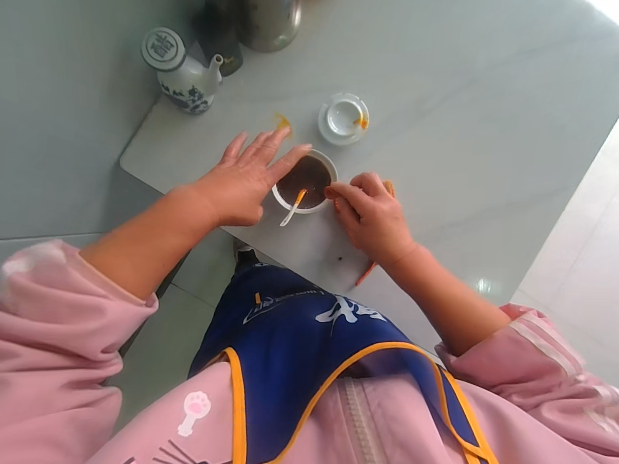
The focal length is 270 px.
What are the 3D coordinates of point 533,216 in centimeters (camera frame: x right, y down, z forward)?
(40.5, -2.8, 49.1)

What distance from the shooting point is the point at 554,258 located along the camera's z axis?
1328 mm

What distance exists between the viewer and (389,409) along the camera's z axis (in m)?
0.17

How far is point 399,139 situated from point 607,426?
0.42m

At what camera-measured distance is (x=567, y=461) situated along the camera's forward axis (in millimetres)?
162

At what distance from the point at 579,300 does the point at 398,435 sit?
197.4 centimetres

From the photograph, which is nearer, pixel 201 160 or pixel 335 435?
pixel 335 435

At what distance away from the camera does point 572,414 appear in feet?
0.74

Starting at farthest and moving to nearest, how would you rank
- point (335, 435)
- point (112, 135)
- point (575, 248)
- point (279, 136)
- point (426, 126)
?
1. point (575, 248)
2. point (426, 126)
3. point (112, 135)
4. point (279, 136)
5. point (335, 435)

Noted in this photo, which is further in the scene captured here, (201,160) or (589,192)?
(589,192)

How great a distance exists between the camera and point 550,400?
9.15 inches

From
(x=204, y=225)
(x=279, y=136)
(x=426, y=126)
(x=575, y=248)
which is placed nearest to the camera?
(x=204, y=225)

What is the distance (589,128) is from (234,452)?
0.72 metres

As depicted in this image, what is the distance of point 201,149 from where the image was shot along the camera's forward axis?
17.17 inches

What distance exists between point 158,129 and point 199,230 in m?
0.27

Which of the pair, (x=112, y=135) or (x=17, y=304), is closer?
(x=17, y=304)

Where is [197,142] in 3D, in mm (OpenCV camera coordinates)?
(-180, -144, 435)

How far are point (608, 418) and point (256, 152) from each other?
0.42m

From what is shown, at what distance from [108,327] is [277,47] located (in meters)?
0.47

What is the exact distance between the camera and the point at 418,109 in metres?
0.47

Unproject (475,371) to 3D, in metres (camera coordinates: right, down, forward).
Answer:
(0.168, 0.140, 0.273)

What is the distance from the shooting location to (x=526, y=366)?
0.25 metres

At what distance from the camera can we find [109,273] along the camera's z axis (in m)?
0.22
